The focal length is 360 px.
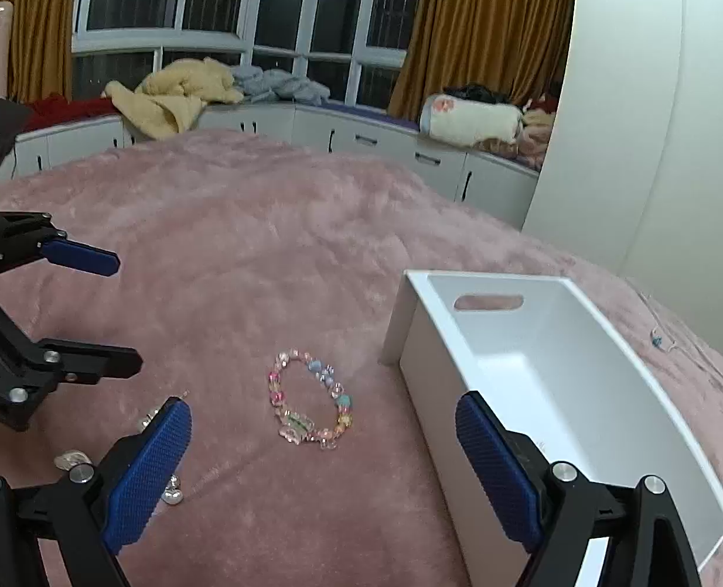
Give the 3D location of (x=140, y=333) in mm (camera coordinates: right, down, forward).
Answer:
(-185, 34, 261)

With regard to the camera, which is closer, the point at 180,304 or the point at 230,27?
the point at 180,304

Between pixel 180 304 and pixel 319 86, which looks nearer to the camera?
pixel 180 304

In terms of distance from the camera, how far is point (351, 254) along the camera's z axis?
43.6 centimetres

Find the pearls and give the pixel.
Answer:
[172, 493]

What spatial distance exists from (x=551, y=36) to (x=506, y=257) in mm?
1677

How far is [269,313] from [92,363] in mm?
195

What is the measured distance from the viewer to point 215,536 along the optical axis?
0.537ft

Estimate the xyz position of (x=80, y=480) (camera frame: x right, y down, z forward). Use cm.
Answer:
(-6.3, 4.3, 5.5)

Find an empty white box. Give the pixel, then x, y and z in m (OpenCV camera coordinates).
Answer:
(570, 376), at (0.201, 0.077, 0.296)

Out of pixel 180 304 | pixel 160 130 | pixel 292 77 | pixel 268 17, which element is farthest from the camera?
pixel 268 17

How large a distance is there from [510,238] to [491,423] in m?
0.640

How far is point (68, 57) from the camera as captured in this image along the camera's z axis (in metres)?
1.013

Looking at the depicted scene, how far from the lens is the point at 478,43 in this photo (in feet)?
5.316

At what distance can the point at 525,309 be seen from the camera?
1.083 feet

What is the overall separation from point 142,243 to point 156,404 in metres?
0.199

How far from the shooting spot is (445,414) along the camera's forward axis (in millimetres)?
222

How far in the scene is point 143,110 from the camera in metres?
1.168

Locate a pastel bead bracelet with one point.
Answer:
[311, 406]

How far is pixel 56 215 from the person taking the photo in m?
0.438
